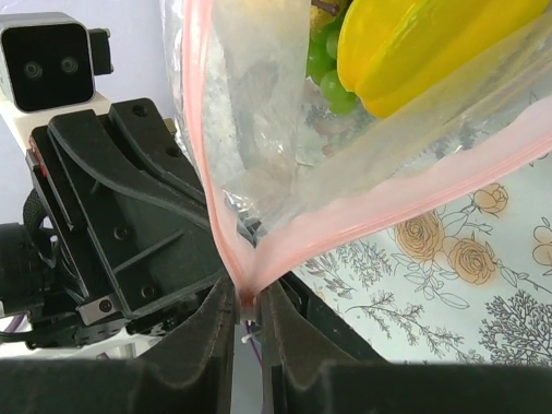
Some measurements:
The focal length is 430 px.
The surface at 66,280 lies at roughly 258 mm from the camera.
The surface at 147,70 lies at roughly 640 mm from the camera.
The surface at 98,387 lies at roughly 31 mm from the camera.
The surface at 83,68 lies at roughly 223 mm from the camera.
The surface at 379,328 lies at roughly 330 mm from the camera.
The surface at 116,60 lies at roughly 612 mm from the camera.
